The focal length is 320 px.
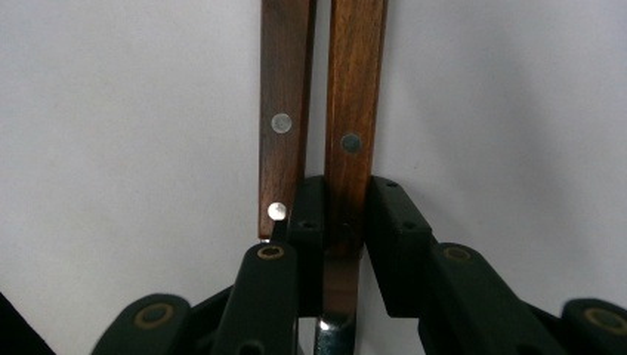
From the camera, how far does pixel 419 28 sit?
95 millimetres

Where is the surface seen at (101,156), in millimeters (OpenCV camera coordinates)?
(-71, -7, 107)

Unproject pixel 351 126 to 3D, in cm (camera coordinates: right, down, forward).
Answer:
(0.9, -1.2, 7.8)

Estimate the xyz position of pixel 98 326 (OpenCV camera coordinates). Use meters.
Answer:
(-0.081, 0.056, 0.120)

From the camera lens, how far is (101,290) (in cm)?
11.7

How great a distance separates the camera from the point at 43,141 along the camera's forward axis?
107 millimetres

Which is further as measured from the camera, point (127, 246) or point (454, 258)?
point (127, 246)

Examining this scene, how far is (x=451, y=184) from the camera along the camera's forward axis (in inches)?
4.09

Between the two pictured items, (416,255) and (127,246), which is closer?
(416,255)

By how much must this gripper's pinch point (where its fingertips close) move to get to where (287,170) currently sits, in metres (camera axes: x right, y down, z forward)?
(-0.016, -0.009, -0.017)

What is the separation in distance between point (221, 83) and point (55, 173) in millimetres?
66

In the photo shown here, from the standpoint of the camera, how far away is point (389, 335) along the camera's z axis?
0.380ft

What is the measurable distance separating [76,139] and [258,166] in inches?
2.42

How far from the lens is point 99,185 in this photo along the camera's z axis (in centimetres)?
10.9

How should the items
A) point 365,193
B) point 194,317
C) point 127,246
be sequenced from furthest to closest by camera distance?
point 127,246 → point 365,193 → point 194,317

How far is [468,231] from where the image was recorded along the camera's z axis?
10.7 centimetres

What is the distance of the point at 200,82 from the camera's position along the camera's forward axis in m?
0.100

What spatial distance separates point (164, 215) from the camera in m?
0.110

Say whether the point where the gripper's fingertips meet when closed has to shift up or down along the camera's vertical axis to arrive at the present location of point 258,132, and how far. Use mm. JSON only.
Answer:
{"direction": "up", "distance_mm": 21}

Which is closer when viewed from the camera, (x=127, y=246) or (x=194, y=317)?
(x=194, y=317)

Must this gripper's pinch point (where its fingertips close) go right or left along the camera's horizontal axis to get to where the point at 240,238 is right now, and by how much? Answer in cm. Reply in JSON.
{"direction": "left", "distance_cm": 3.4}

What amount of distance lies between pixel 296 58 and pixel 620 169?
0.350 ft

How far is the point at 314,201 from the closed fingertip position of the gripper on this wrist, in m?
0.036

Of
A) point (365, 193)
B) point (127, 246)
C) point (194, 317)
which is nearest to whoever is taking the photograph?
point (194, 317)

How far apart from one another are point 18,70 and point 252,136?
7.8 cm

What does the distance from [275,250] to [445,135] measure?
0.067 m

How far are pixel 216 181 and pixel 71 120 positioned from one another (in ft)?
0.168
